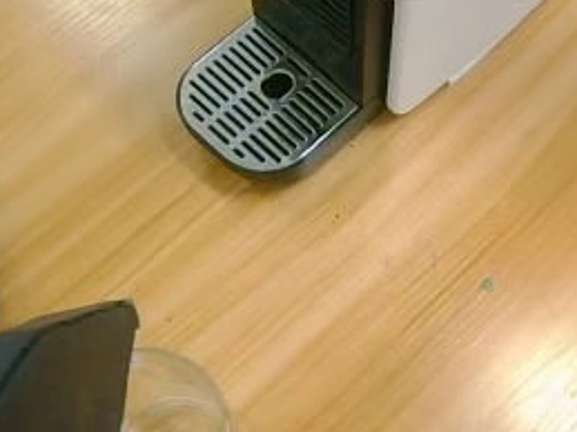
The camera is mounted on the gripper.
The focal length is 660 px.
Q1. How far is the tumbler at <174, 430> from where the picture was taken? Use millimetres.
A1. Approx. 331 mm.

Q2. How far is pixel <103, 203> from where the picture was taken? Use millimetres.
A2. Approx. 392 mm.

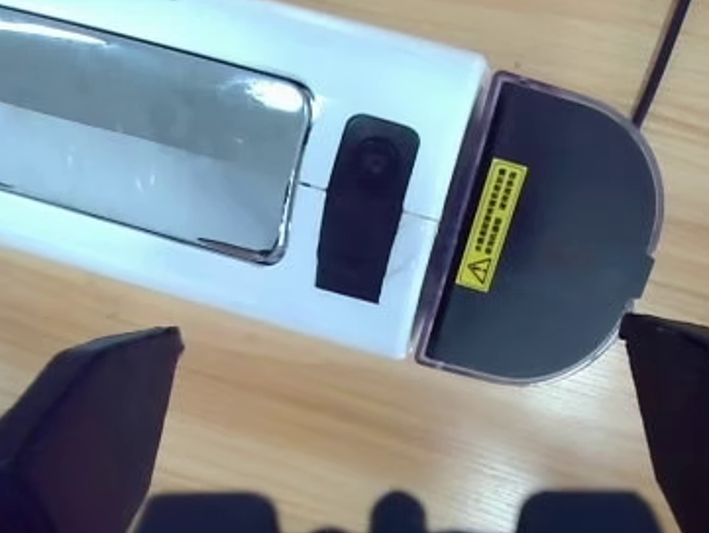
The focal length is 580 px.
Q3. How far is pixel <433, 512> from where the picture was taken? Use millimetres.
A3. Approx. 392 mm.

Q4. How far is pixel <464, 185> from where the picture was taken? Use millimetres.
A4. Approx. 210 mm.

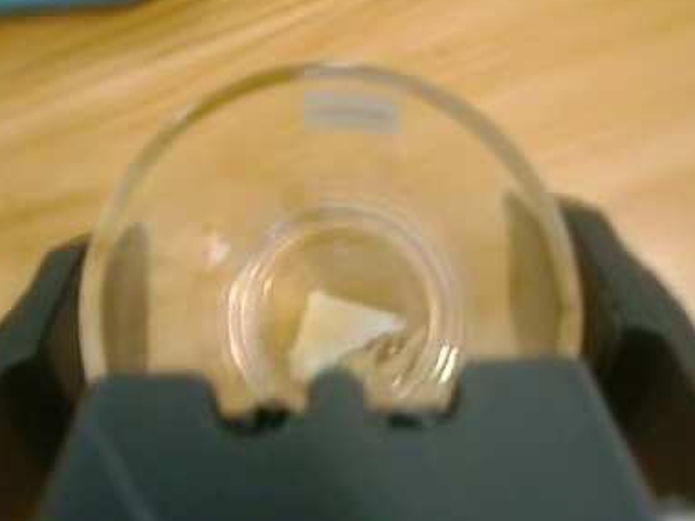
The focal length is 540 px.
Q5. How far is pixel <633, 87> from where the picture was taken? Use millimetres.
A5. Approx. 168 mm.

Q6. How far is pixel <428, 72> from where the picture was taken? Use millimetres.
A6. Approx. 171 mm.

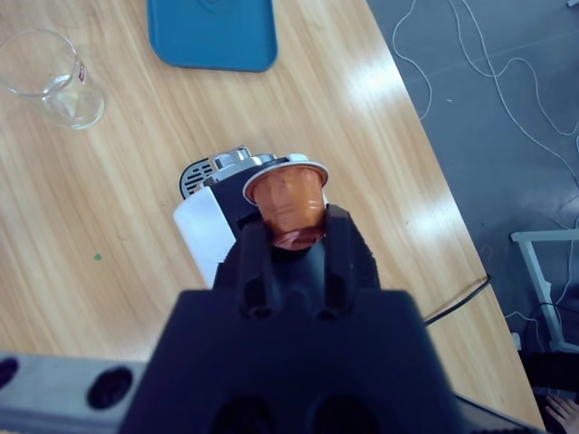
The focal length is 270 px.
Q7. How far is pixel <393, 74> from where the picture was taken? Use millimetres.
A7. Approx. 457 mm.

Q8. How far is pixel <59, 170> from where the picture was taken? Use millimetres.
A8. Approx. 308 mm.

